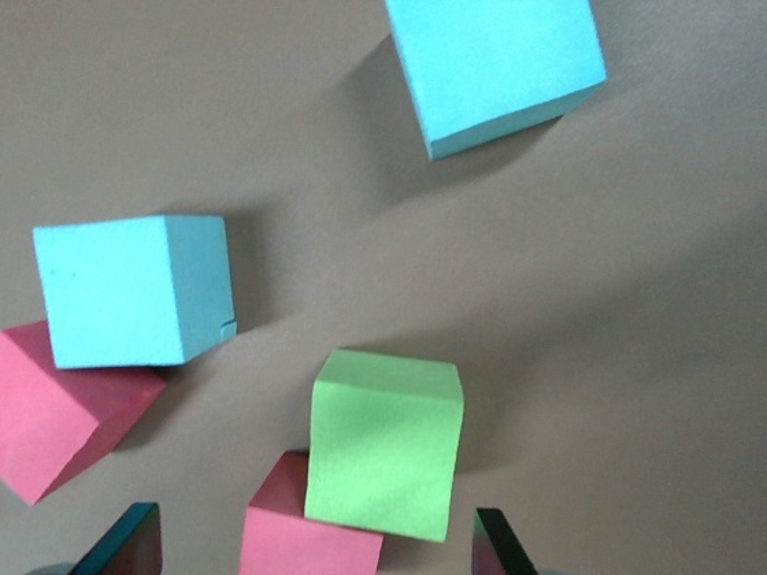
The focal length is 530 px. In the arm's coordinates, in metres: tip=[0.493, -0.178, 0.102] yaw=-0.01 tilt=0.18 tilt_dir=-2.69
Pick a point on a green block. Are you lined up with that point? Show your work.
Green block: pixel (388, 411)
Spot straight below the gripper: (345, 466)
Error right in the picture ≈ 0.018 m
Error up in the picture ≈ 0.023 m
Picture right, in the arm's axes = (cos(yaw), sin(yaw)) = (cos(-0.01), sin(-0.01)) = (1.000, -0.010)
Picture up, in the arm's axes = (-sin(yaw), cos(yaw)) = (0.010, 1.000)
Move = error right × picture right + error up × picture up = 0.018 × (1.000, -0.010) + 0.023 × (0.010, 1.000) = (0.018, 0.023) m
Goal = tip + move = (0.493, -0.178) + (0.018, 0.023) = (0.511, -0.155) m
Length of the move = √(0.018² + 0.023²) = 0.029 m
Lined up (within 0.02 m)? 0.029 ≥ 0.02, so no
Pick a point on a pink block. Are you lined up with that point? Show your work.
Pink block: pixel (308, 571)
Spot straight below the gripper: (345, 466)
Error right in the picture ≈ -0.017 m
Error up in the picture ≈ -0.050 m
Picture right, in the arm's axes = (cos(yaw), sin(yaw)) = (cos(-0.01), sin(-0.01)) = (1.000, -0.010)
Picture up, in the arm's axes = (-sin(yaw), cos(yaw)) = (0.010, 1.000)
Move = error right × picture right + error up × picture up = -0.017 × (1.000, -0.010) + (-0.050) × (0.010, 1.000) = (-0.018, -0.050) m
Goal = tip + move = (0.493, -0.178) + (-0.018, -0.050) = (0.475, -0.228) m
Length of the move = √((-0.018)² + (-0.050)²) = 0.053 m
Lined up (within 0.02 m)? 0.053 ≥ 0.02, so no
